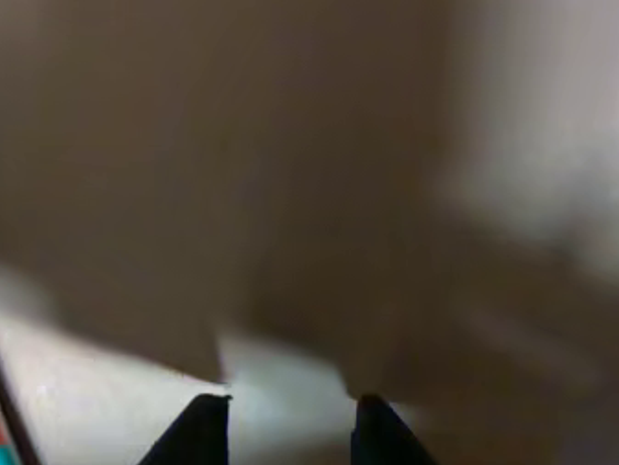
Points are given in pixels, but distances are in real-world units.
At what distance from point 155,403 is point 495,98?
0.078m

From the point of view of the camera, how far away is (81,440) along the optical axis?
0.371 ft

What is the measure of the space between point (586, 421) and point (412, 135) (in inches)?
2.34

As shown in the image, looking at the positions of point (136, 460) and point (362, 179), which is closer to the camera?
point (362, 179)

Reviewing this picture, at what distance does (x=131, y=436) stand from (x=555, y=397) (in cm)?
7.7

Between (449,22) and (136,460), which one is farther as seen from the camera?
(136,460)

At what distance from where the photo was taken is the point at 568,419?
0.106 m

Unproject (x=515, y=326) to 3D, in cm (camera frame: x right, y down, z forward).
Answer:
(3.4, 1.5, 10.1)

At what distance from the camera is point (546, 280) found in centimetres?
9.8

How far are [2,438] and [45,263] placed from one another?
1.37 inches

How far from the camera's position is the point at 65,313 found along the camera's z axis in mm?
104

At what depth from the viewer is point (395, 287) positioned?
99mm

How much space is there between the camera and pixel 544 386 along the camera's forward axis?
10.4 centimetres

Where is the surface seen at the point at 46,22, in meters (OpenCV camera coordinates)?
(-0.040, -0.032, 0.087)

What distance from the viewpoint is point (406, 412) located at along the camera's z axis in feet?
0.352

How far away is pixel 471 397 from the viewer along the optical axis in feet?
0.346

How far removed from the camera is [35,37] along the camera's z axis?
8.8 centimetres

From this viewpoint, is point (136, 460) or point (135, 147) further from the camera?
point (136, 460)

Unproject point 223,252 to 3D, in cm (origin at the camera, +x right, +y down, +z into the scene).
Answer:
(-1.4, 0.3, 9.8)

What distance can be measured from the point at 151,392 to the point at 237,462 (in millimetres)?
21

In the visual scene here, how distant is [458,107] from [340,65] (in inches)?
0.73
